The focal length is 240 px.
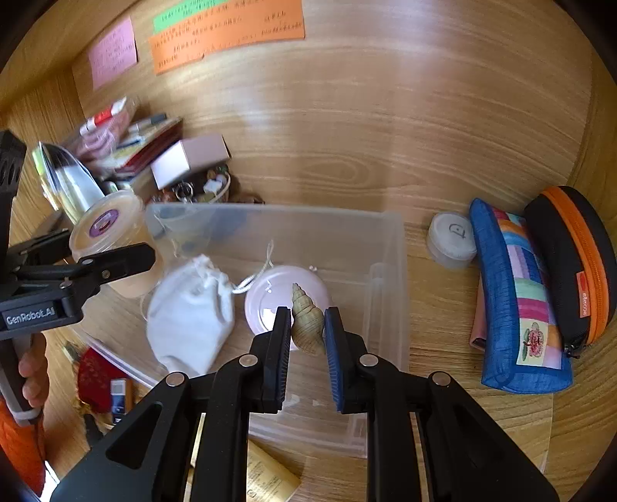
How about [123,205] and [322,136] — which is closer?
[123,205]

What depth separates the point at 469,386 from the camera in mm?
144

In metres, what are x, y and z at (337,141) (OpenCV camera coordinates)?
(0.035, -0.121, 0.228)

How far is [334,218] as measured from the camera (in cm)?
18.4

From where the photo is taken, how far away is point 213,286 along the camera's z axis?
17.2 cm

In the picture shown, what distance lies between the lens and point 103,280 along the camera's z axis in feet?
0.320

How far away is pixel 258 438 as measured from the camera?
5.37 inches

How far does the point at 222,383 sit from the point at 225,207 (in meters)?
0.164

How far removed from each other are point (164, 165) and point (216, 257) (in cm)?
12.7

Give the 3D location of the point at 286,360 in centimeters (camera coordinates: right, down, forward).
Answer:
(-0.7, 3.9, 8.4)

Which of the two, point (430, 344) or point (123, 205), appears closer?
point (123, 205)

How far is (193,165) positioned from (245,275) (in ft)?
0.430

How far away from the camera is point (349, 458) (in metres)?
0.123

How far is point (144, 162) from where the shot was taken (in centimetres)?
21.9

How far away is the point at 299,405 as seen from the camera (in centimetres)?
15.4

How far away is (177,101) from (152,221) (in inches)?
6.38

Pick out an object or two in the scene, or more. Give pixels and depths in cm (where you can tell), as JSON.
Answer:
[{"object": "tan spiral seashell", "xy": [304, 320], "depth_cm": 11.7}, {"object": "clear plastic bin", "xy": [385, 277]}]

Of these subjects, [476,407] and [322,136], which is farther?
[322,136]
